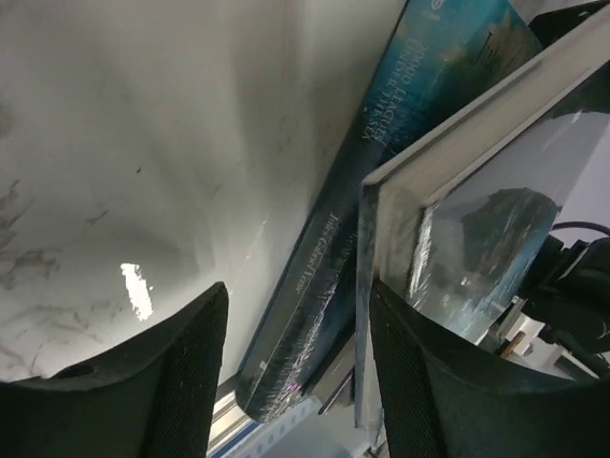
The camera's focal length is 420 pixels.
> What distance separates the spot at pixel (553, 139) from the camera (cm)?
14.7 centimetres
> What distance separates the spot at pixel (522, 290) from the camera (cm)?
36.0 centimetres
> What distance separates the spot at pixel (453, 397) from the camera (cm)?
6.4 centimetres
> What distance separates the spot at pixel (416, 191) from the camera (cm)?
10.6 centimetres
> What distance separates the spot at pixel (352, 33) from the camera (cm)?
13.7 centimetres
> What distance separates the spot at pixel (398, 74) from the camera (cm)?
14.4 centimetres
